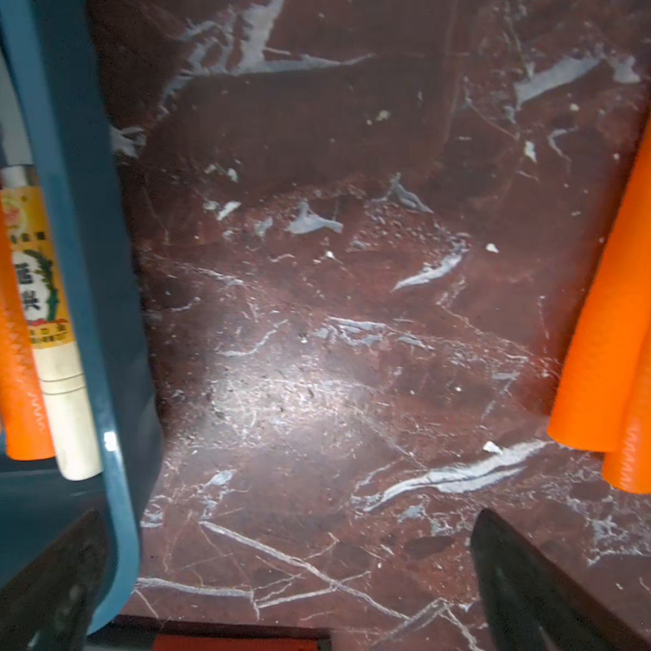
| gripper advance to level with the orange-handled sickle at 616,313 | 82 mm |
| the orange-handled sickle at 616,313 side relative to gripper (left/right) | Right |
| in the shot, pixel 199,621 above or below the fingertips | Below |
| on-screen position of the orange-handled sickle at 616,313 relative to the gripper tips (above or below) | Above |
